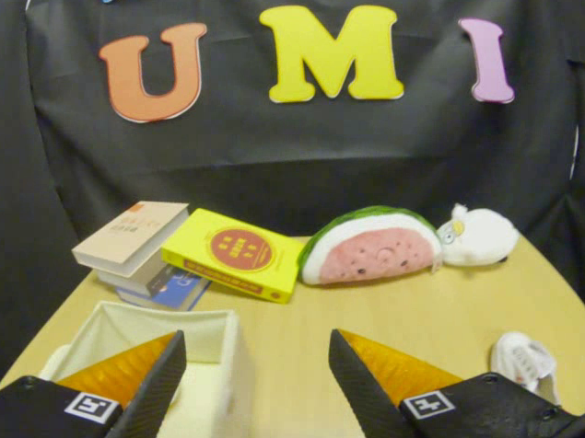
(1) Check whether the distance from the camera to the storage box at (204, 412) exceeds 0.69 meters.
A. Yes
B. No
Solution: B
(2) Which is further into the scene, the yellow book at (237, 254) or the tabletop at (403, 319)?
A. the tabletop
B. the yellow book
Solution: B
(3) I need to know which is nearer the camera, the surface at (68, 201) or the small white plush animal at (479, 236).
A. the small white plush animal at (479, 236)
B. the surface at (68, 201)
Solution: A
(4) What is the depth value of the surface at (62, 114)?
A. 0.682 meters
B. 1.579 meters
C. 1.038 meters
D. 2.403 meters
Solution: A
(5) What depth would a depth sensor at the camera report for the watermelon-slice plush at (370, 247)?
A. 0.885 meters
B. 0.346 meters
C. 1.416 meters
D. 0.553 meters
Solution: D
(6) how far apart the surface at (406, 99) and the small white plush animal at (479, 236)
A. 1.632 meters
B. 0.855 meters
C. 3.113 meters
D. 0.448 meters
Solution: D
